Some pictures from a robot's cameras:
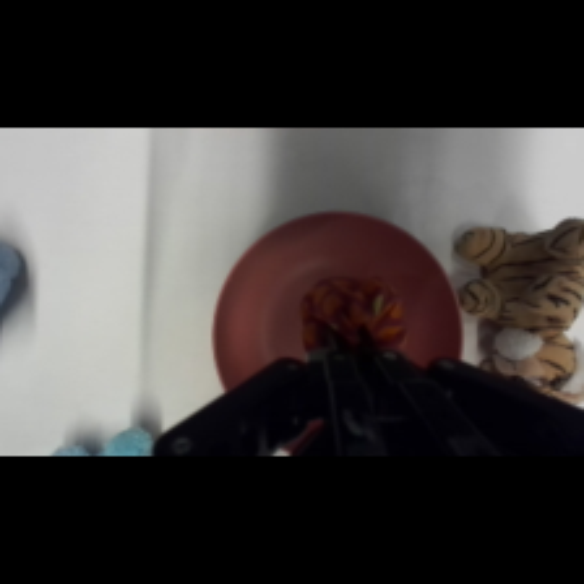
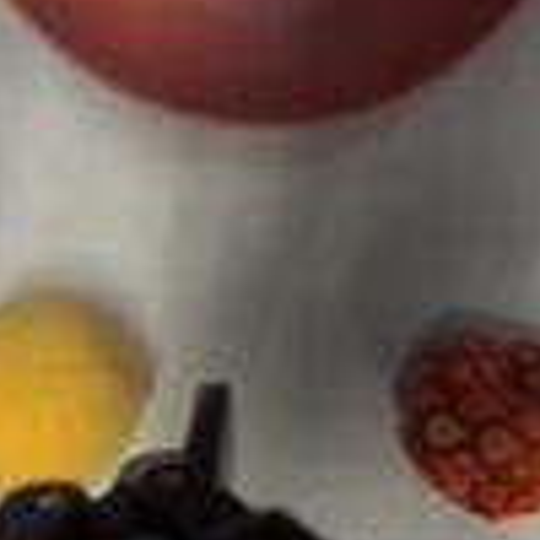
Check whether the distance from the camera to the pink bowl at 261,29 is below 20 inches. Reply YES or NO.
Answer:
YES
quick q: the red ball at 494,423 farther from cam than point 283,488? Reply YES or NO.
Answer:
NO
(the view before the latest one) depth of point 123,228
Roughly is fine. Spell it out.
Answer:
eleven inches
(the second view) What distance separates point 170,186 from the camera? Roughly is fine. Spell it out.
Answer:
ten inches
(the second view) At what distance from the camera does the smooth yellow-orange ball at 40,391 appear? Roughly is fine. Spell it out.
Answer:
eight inches
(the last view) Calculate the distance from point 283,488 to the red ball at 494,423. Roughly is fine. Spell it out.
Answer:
four inches
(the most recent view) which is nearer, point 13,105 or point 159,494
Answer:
point 159,494
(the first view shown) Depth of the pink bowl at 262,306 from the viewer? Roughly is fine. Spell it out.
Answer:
eleven inches
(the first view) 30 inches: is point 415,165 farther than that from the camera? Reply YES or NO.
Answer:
NO
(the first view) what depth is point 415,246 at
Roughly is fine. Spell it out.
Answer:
nine inches
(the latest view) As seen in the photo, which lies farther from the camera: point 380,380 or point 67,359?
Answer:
point 380,380
